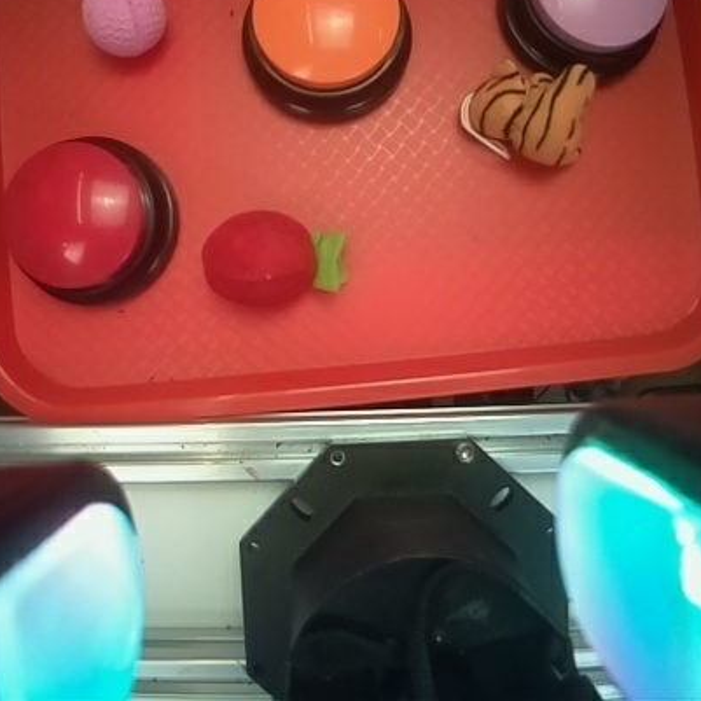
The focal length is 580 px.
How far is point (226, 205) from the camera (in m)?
0.302
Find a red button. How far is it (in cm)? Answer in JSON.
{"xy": [81, 219], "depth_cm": 26.3}
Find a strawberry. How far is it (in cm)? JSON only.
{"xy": [261, 259], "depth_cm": 26.3}
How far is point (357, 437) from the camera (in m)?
0.279
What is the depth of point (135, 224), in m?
0.272
